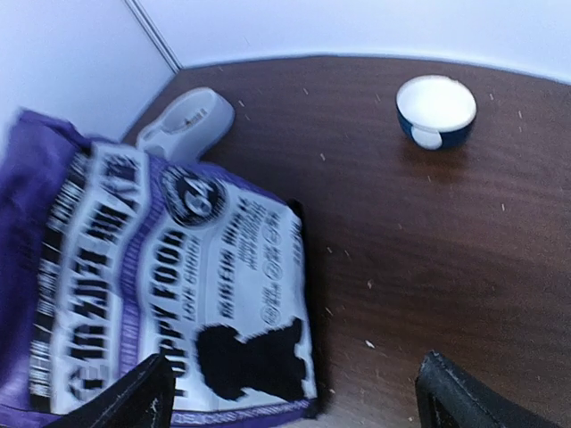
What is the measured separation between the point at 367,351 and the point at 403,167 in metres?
0.24

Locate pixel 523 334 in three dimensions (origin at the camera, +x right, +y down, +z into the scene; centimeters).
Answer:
(24.8, 13.1, 23.7)

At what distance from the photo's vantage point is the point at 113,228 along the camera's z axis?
167 mm

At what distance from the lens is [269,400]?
0.690ft

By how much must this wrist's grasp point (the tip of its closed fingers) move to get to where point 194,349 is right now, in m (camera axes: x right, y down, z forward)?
(-0.068, 0.041, 0.096)

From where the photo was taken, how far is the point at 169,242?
19.8 cm

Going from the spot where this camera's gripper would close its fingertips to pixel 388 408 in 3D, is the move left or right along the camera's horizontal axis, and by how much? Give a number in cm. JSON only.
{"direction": "right", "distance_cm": 9.8}

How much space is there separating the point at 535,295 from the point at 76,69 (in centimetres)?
100.9

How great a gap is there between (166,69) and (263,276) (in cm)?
86.0

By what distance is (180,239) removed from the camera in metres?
0.20

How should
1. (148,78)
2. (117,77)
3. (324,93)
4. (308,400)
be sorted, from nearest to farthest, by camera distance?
(308,400), (324,93), (117,77), (148,78)

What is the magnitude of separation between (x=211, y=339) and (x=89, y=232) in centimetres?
11.2

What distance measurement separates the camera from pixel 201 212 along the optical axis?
0.721 feet

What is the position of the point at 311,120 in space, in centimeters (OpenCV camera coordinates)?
(3.7, -15.5, 49.9)

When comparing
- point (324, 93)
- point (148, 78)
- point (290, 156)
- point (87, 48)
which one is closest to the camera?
point (290, 156)

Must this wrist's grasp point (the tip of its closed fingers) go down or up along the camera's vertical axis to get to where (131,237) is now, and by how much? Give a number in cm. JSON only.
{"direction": "up", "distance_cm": 3.8}

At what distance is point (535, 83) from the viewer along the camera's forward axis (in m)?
0.39

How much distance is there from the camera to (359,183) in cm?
40.3

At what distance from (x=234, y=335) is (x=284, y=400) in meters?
0.07

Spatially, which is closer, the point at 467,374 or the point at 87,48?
the point at 467,374

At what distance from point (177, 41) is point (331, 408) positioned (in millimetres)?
951

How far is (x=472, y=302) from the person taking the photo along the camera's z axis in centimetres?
27.7

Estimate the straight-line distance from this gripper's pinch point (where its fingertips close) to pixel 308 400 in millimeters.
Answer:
188

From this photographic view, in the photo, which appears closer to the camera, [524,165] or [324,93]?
[524,165]

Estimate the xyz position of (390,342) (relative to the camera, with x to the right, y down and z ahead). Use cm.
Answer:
(10.6, 13.8, 28.7)

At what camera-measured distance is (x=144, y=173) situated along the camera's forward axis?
0.19 metres
